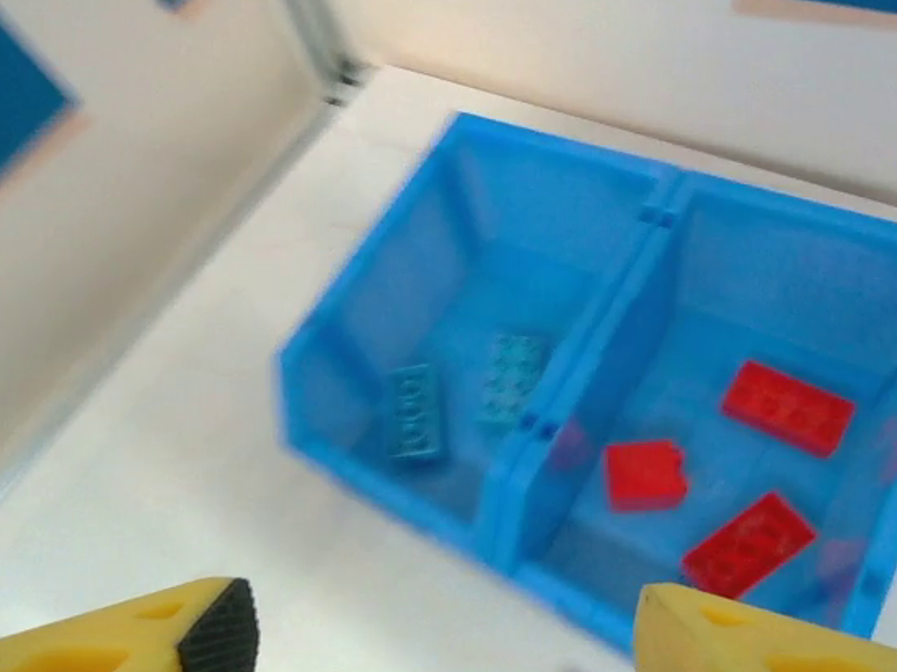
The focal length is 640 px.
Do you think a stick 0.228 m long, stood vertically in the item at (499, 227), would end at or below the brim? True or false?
false
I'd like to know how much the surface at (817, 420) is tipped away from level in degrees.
6
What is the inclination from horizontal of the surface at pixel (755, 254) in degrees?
88
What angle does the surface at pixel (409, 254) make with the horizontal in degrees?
88
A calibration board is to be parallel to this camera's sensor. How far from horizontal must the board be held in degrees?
33
